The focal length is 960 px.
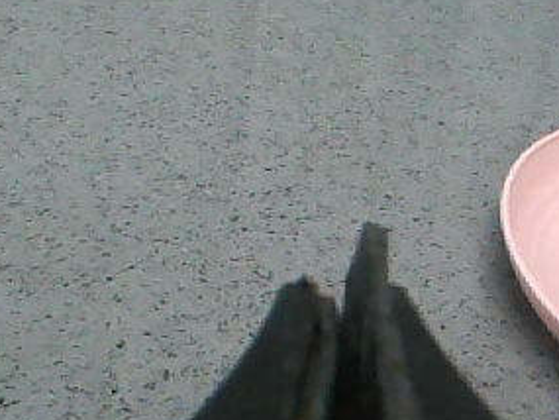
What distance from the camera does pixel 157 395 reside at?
1.017ft

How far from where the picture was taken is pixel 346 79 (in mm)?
488

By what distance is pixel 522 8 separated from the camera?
1.893ft

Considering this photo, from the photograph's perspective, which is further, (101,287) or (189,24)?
(189,24)

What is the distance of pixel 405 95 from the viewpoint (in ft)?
1.564

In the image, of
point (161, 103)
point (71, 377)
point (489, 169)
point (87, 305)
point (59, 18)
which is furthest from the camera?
point (59, 18)

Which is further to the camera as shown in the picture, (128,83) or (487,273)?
(128,83)

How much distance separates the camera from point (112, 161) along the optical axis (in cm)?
41.2

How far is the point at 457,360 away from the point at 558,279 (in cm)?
5.7

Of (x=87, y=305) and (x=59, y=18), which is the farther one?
(x=59, y=18)

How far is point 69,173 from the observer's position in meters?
0.403

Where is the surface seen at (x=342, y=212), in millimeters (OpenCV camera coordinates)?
(26, 1, 392)

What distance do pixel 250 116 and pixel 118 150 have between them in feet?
0.214

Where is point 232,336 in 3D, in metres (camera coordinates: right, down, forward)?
(-0.016, 0.043, 0.332)

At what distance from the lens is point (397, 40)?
1.731 feet

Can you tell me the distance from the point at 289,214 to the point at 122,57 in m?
0.150

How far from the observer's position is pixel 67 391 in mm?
309

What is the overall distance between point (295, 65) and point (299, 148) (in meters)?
0.079

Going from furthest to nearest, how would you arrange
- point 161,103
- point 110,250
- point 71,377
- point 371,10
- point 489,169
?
point 371,10 > point 161,103 > point 489,169 > point 110,250 > point 71,377

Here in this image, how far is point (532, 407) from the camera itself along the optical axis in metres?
0.314

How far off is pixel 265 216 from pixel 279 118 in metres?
0.077

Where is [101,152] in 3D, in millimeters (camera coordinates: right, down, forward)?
(-76, -25, 418)

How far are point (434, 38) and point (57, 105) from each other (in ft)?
0.700
